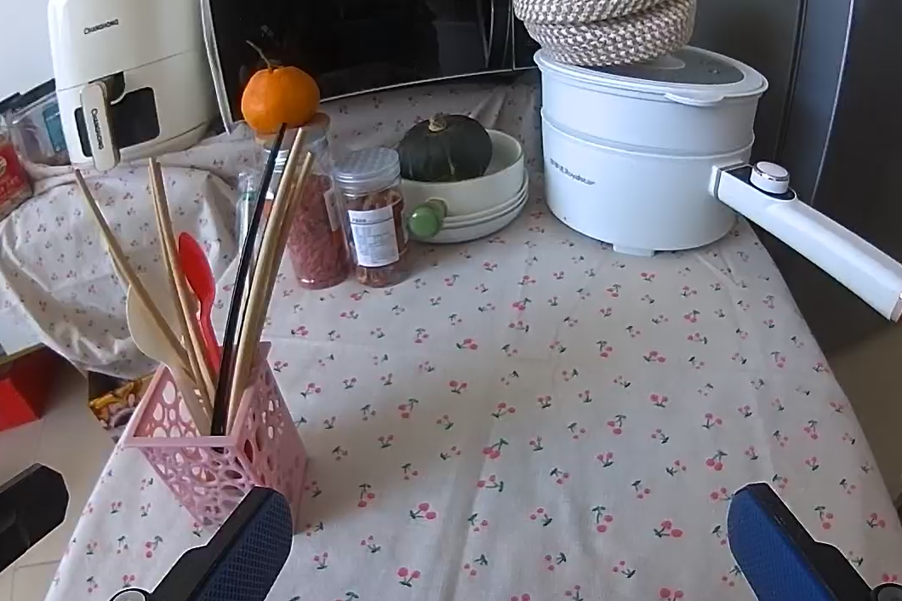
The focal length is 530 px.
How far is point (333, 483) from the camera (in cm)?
32.3
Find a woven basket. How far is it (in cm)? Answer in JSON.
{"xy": [608, 5], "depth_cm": 35.1}
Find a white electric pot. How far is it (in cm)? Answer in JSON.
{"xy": [637, 149], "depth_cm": 42.4}
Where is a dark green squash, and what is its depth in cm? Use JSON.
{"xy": [446, 149], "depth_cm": 48.7}
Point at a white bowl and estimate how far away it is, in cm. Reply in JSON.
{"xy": [482, 186], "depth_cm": 47.7}
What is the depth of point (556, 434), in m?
0.353
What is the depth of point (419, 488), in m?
0.322
